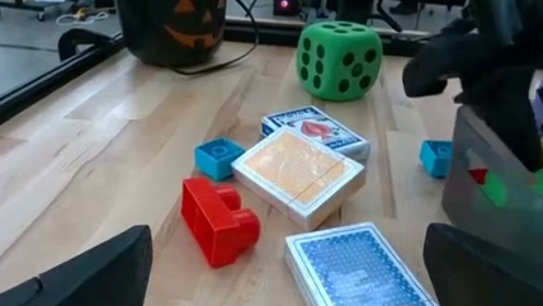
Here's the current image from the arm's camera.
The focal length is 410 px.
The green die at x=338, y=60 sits 49cm from the camera.
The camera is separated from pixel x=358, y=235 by 28cm.
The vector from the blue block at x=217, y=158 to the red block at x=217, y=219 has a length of 9cm.
